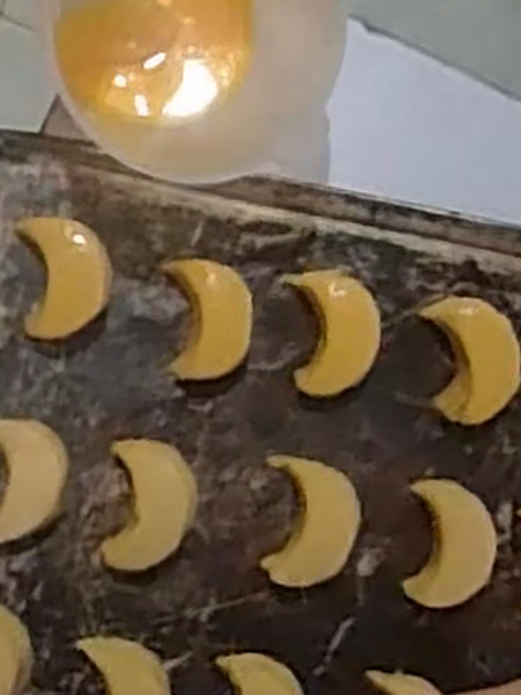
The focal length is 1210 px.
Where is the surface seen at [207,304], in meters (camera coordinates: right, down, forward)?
(-0.026, -0.021, 0.595)

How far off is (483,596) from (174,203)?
0.256 meters

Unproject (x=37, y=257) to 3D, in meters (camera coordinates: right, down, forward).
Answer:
(-0.111, -0.045, 0.603)

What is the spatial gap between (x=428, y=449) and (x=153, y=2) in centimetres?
26.4

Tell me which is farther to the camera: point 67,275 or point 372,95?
point 372,95

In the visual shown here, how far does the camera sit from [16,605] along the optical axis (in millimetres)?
601

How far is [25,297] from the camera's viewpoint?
0.602 metres

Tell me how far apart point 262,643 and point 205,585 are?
4.1 cm

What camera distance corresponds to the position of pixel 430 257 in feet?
2.050

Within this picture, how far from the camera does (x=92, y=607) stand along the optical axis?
1.990 feet

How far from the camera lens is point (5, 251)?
1.984ft

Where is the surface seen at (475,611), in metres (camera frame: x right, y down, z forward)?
(0.111, 0.136, 0.621)

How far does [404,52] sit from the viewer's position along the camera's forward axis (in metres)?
0.644

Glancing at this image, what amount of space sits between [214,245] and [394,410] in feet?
0.412

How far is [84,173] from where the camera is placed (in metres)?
0.612

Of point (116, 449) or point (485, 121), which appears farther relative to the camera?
point (485, 121)

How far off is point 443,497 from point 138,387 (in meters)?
0.166

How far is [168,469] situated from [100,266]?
105mm

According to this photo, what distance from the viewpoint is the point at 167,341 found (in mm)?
618

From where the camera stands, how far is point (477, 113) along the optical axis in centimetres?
65.5

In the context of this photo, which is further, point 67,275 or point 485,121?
point 485,121
